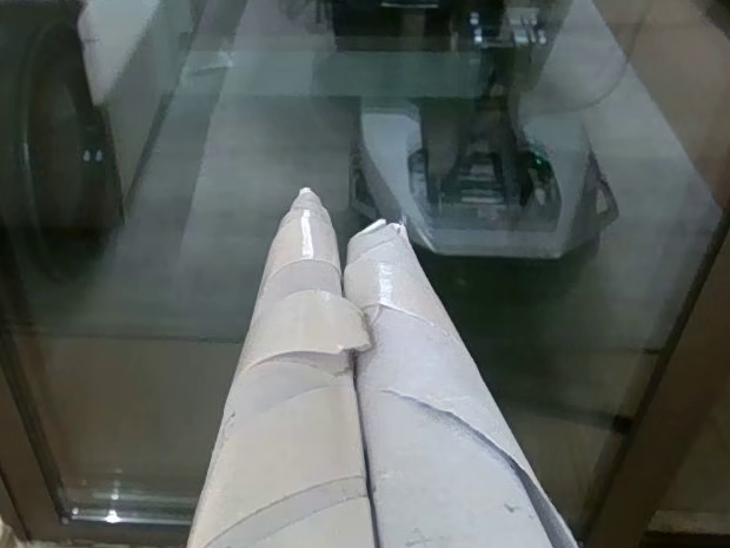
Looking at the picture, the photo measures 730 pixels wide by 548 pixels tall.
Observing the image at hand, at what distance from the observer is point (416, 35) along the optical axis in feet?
2.303

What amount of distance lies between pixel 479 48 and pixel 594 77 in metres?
0.107

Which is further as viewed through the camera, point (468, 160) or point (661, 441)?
point (661, 441)

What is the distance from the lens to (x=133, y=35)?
701 mm

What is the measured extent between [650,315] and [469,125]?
0.334m

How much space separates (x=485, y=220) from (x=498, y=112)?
0.426 ft

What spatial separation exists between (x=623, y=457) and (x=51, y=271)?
0.805 m

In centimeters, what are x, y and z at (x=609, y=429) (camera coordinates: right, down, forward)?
(32.7, 21.4, 106.5)

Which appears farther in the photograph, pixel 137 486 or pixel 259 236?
pixel 137 486

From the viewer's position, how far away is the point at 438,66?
28.38 inches

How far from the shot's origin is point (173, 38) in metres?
0.704

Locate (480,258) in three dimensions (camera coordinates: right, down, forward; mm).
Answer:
(125, -15, 871)

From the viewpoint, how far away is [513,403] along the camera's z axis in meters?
1.036

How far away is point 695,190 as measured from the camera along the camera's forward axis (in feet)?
2.613

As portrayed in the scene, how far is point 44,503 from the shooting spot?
1.131 meters

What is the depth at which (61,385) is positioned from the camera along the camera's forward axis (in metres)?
1.004

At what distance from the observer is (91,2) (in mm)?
679

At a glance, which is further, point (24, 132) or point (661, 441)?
point (661, 441)

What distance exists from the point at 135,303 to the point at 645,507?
0.799 meters

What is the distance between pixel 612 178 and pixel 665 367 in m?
0.291

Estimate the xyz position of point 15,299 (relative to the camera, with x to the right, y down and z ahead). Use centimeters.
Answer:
(-43.6, 3.3, 90.1)
